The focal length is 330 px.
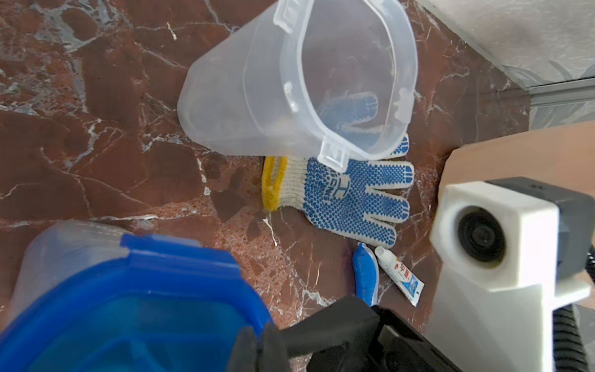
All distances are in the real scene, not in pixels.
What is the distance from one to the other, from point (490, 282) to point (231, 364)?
0.327ft

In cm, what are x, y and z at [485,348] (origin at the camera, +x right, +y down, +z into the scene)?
(7.2, 5.9, 14.6)

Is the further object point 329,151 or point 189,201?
point 189,201

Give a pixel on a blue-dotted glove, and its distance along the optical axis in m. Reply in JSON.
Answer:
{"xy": [354, 194], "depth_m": 0.348}

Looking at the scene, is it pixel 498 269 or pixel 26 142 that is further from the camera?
pixel 26 142

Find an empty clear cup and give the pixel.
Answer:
(297, 76)

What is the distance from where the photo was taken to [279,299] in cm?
29.9

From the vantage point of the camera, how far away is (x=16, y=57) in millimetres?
162

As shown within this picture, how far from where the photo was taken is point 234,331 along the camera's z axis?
100mm

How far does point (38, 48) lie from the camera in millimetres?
169

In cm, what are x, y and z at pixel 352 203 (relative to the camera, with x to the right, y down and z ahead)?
(5.3, 1.5, 35.0)

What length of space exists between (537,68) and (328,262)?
59.0 centimetres

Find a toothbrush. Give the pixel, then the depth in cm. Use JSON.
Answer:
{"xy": [367, 274], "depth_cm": 35.5}

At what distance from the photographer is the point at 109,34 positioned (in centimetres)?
19.4

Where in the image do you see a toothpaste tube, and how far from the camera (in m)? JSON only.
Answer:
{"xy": [398, 272], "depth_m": 0.390}

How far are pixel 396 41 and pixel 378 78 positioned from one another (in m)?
0.019

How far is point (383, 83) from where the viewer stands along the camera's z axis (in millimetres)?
175

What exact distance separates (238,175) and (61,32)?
151 mm

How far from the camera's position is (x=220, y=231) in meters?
0.256

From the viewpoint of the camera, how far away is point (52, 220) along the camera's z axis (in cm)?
18.1

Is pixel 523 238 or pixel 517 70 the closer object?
pixel 523 238

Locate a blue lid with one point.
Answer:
(103,353)
